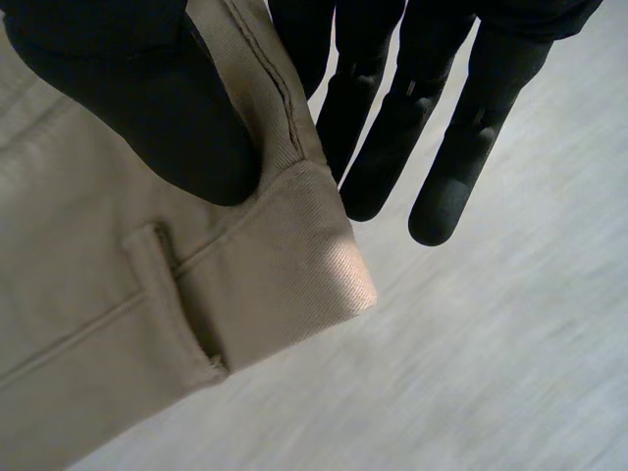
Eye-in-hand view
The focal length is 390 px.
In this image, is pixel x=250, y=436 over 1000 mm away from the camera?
No

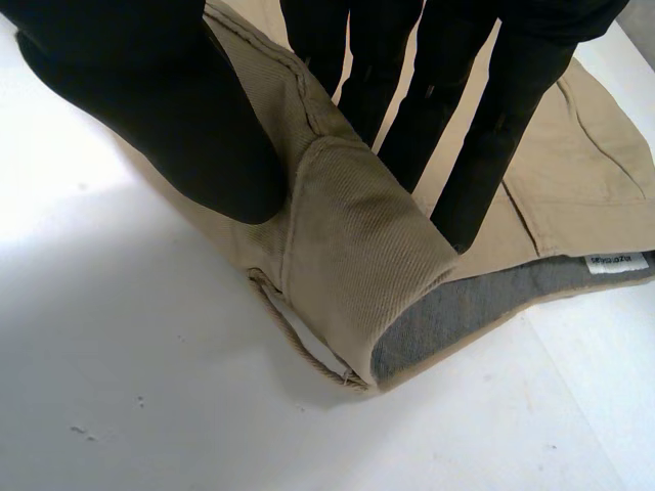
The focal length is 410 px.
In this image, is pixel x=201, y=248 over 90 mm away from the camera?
Yes

